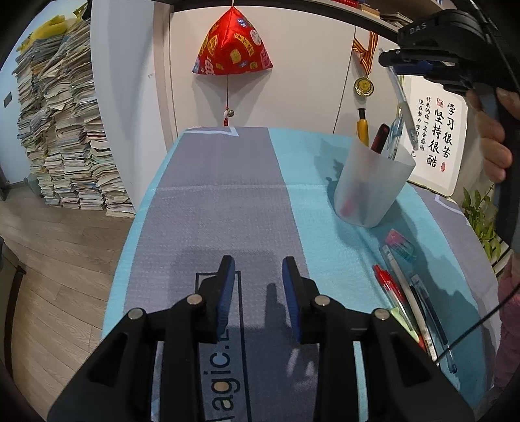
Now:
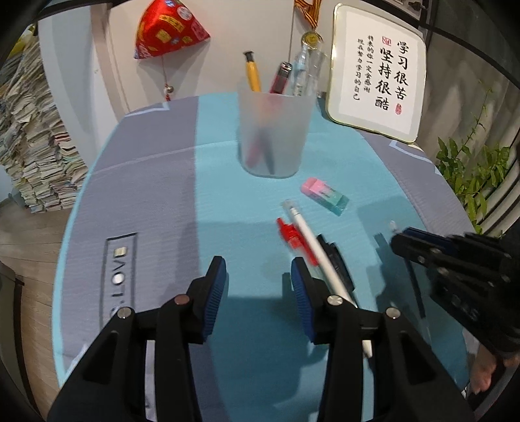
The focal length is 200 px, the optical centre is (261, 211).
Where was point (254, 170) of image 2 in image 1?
[348, 218]
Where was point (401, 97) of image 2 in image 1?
[446, 156]
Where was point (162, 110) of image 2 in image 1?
[232, 135]
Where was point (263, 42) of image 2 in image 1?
[320, 82]
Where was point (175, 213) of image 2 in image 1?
[281, 255]
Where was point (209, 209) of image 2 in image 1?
[315, 254]
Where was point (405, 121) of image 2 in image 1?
[446, 178]
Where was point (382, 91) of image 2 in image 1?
[433, 150]
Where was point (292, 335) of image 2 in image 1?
hidden
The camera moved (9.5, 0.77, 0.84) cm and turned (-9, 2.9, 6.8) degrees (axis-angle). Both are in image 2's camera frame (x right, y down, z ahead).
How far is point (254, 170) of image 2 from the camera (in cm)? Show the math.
In image 1: (348, 218)
Lens distortion: too large to triangulate
Depth ≈ 20.6 cm
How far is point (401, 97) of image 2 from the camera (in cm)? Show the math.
In image 1: (446, 156)
Lens distortion: too large to triangulate
Depth ≈ 24.3 cm
